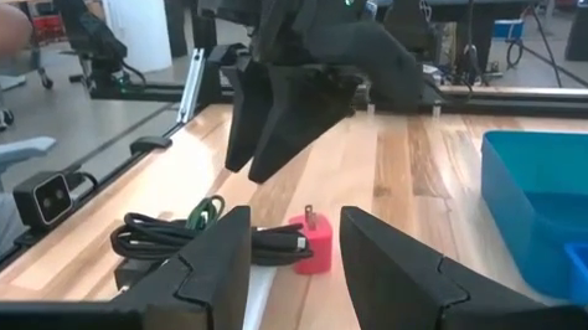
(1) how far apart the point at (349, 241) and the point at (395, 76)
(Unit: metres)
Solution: 0.146
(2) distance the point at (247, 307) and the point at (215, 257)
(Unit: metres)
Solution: 0.218
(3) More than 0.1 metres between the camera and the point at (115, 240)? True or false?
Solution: true
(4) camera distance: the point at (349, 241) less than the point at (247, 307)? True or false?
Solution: true
